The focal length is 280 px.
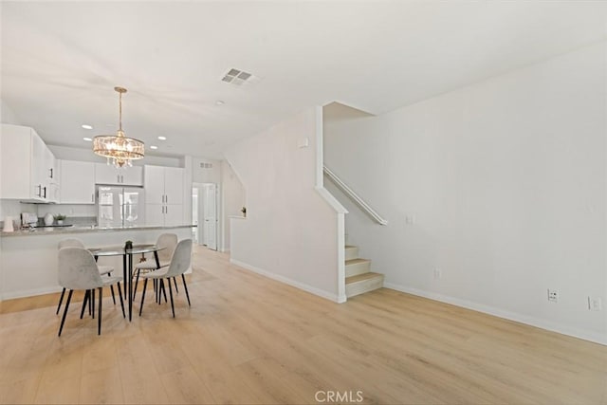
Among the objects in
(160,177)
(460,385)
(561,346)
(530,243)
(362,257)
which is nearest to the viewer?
(460,385)

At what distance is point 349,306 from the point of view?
363 cm

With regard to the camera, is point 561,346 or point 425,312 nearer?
point 561,346

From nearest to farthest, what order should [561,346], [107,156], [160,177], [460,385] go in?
[460,385], [561,346], [107,156], [160,177]

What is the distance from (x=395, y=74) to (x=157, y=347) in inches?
150

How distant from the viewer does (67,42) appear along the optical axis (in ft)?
8.39

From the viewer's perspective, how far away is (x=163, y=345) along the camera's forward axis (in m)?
2.59

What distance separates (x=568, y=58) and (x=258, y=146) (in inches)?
183

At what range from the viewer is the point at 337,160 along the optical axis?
18.0 feet

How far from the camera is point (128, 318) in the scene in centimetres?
322

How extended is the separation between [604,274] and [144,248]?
200 inches

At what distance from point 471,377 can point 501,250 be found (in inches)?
69.8

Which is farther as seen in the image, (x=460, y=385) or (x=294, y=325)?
(x=294, y=325)

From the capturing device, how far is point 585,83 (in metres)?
2.73

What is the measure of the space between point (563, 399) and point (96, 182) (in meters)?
8.41

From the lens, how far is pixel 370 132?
4820 millimetres

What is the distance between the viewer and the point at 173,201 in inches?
293

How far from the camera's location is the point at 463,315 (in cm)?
332

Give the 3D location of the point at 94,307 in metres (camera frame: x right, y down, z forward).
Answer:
(-2.54, 1.28, 3.36)

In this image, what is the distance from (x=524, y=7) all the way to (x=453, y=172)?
76.2 inches

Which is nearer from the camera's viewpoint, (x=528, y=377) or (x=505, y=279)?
(x=528, y=377)

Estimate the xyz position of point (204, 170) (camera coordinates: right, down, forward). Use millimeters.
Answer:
(-3000, -976, 8352)

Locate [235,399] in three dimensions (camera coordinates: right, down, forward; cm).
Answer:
(-46, 133, 186)
